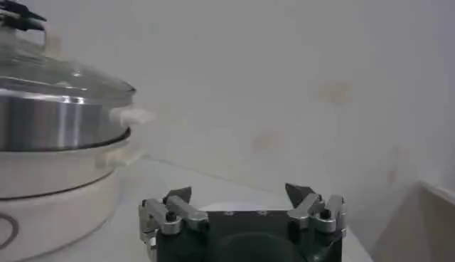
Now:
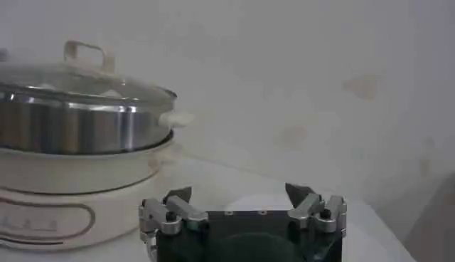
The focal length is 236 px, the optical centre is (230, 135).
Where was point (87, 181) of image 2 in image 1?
[16, 182]
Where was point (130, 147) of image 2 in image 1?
[75, 144]
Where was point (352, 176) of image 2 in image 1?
[322, 186]
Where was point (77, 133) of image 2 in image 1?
[3, 124]
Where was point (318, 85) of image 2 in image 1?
[292, 93]
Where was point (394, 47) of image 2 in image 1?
[365, 59]
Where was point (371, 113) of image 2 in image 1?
[342, 123]
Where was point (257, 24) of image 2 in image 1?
[233, 27]
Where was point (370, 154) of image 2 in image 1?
[341, 164]
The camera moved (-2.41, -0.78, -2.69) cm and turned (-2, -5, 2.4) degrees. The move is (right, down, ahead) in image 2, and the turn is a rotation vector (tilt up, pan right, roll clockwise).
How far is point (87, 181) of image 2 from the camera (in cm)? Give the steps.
Same point in image 1: (16, 182)
Lens distortion: small
With the camera's turn undone = (16, 182) rotated by (2, 5, -2.4) degrees = (54, 178)
Shift in x = 54 - 87 = -33 px
Pixels from centre = 54 - 230 = -176 px
Depth = (focal length * move right - pixels from centre * move ahead) / shift = (236 * (-2.41) - (-176) * (-2.69)) / (-33) = (-568.76 - 473.44) / (-33) = -1042.2 / (-33) = 31.6 cm
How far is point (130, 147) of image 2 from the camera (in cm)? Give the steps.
Same point in image 1: (75, 144)
Lens distortion: small
With the camera's turn undone = (75, 144) rotated by (2, 5, -2.4) degrees = (103, 141)
Shift in x = 103 - 130 = -27 px
Pixels from centre = 103 - 230 = -127 px
Depth = (focal length * move right - pixels from centre * move ahead) / shift = (236 * (-2.41) - (-127) * (-2.69)) / (-27) = (-568.76 - 341.63) / (-27) = -910.39 / (-27) = 33.7 cm
